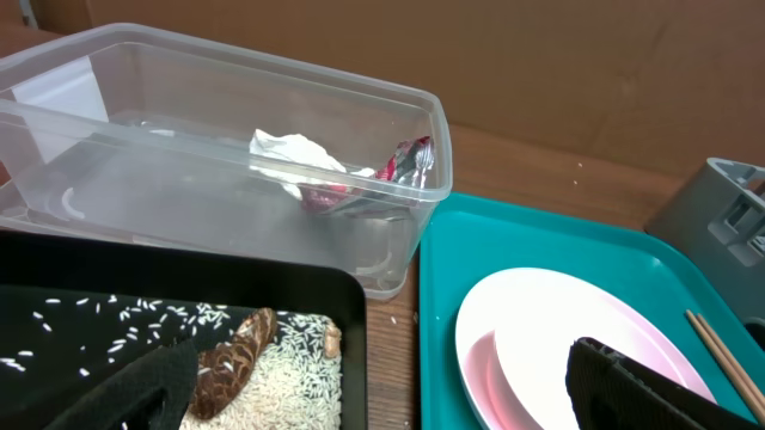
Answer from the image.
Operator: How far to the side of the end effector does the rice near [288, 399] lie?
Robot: Left 5.5 centimetres.
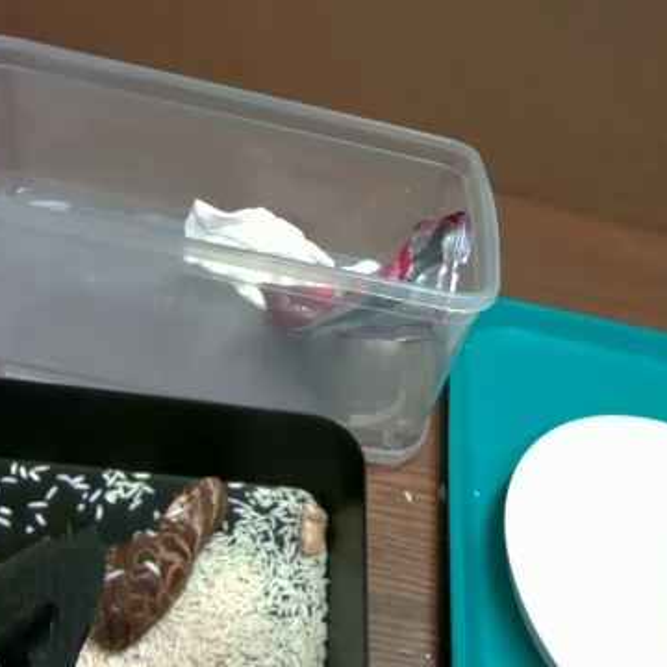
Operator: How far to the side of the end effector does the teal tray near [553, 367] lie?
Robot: Right 10.5 centimetres.
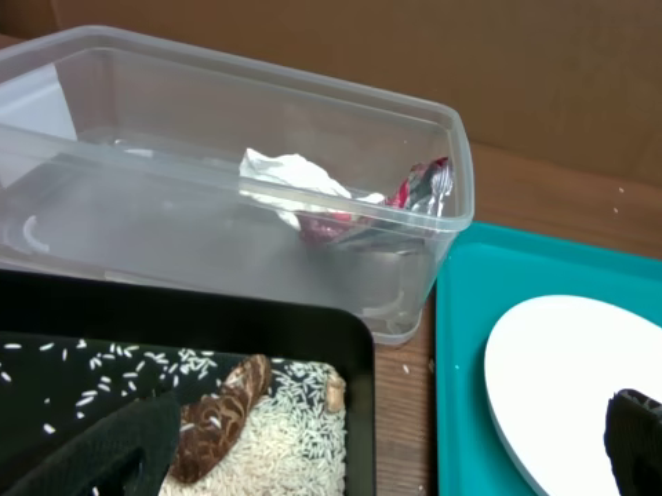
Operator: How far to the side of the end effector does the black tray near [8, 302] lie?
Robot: Left 20.7 centimetres.
